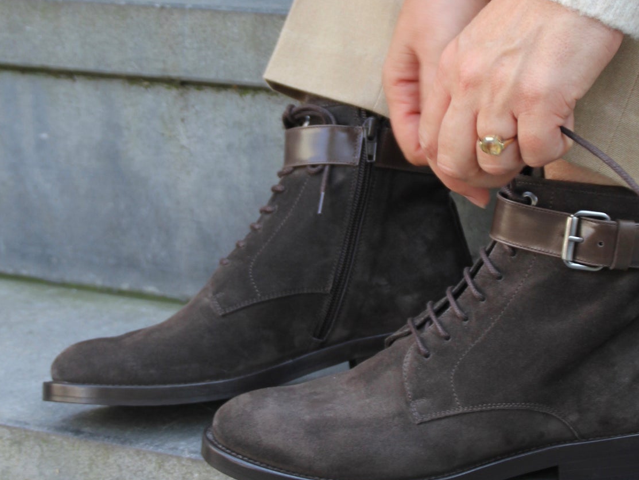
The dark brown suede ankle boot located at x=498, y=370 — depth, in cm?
90.3 centimeters

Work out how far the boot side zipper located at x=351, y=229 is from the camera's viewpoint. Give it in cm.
103.1 centimeters

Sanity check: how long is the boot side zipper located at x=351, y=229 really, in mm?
153 millimeters

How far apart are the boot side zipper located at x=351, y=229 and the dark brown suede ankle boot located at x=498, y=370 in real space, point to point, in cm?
17.4 centimeters

